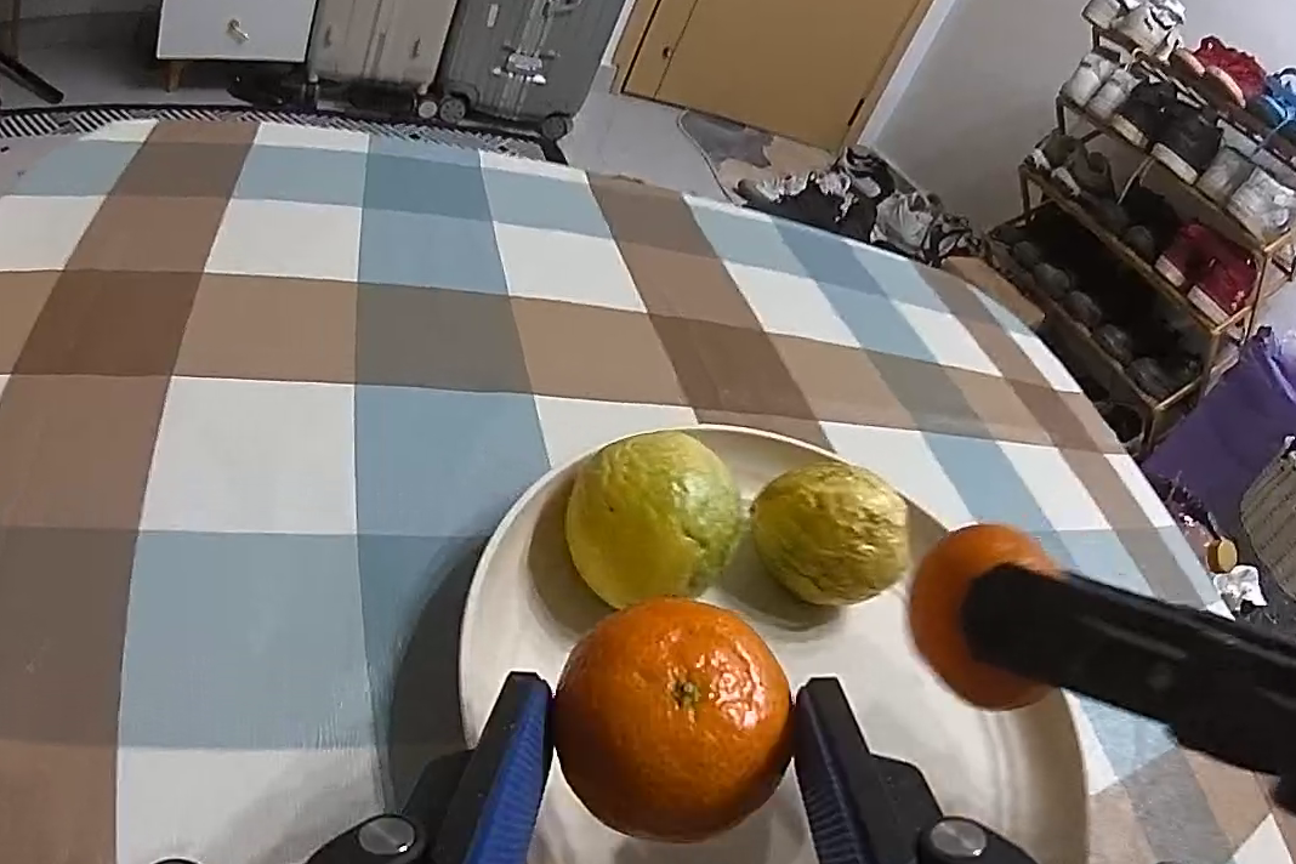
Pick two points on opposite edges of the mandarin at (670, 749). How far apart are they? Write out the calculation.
Real span ≈ 4.2 cm
Edge pixels: (668, 840), (674, 597)
Apparent span = sqrt((674 - 668)^2 + (840 - 597)^2) = 243 px
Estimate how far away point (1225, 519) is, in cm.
114.4
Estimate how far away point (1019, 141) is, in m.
2.181
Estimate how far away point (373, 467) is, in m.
0.245
